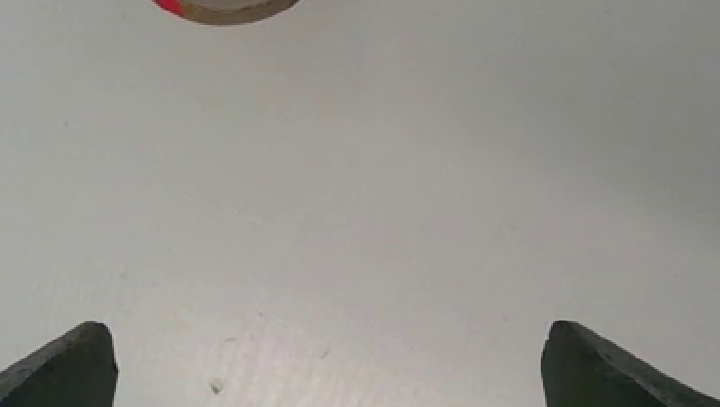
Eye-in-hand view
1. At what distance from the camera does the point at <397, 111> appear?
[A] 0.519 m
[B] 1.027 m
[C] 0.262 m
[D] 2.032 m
C
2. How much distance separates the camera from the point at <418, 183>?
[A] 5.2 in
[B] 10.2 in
B
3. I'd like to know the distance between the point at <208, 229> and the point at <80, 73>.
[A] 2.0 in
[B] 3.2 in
B
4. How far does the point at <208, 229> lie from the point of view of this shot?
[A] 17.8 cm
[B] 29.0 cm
B
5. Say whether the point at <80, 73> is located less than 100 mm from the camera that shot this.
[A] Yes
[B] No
B
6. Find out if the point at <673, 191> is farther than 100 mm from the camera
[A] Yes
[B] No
A
